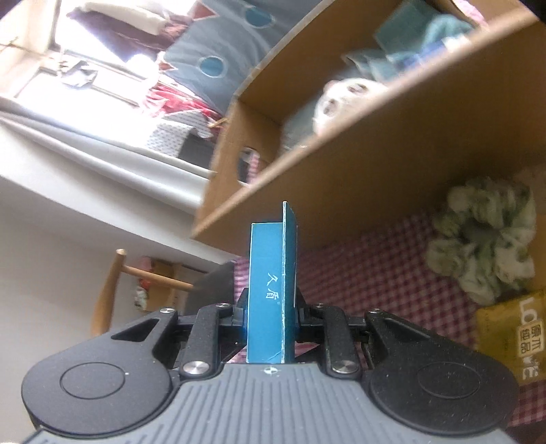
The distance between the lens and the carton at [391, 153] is 13.0 cm.
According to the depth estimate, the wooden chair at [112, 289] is 66.9 cm from the camera.
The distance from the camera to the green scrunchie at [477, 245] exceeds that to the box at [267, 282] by 2.1 cm.
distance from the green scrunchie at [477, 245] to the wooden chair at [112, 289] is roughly 85.0 cm
